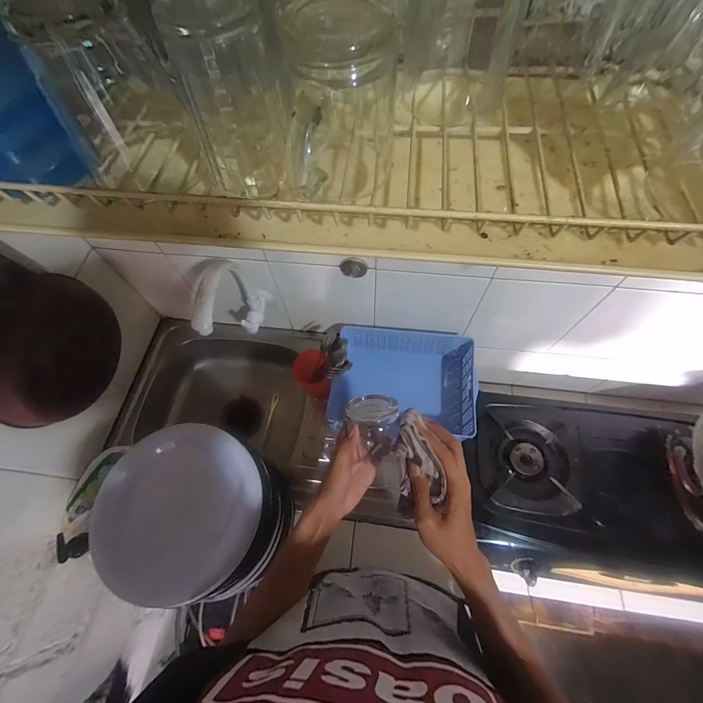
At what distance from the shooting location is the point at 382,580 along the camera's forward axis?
45.4 cm

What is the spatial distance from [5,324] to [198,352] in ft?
1.425

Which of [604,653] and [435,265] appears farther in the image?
[604,653]

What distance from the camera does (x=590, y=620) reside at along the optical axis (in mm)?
946

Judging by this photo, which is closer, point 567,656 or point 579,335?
point 579,335

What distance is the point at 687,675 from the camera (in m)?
1.091

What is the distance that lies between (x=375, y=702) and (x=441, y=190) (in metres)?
0.401

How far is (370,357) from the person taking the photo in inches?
31.67

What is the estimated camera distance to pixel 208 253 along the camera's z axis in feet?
2.203

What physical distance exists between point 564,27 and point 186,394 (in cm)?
93.9

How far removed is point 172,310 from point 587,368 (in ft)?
3.477

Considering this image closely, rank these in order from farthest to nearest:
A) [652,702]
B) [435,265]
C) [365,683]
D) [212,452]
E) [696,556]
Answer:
[652,702] → [696,556] → [435,265] → [212,452] → [365,683]

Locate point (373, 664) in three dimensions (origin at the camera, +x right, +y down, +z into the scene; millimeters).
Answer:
(19, 267, 287)

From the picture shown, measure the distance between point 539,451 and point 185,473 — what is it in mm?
722

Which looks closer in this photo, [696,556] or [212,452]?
[212,452]

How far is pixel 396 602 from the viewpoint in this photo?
0.399m

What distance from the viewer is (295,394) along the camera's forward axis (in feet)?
2.836

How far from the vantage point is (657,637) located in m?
1.104

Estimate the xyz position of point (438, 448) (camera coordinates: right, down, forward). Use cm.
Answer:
(9.5, 10.6, 36.7)

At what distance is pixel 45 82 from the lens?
196 mm

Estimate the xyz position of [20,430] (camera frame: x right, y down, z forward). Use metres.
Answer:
(-0.523, 0.124, 0.532)

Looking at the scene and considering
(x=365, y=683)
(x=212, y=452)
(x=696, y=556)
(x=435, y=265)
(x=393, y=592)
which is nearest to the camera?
(x=365, y=683)

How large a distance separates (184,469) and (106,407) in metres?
0.363
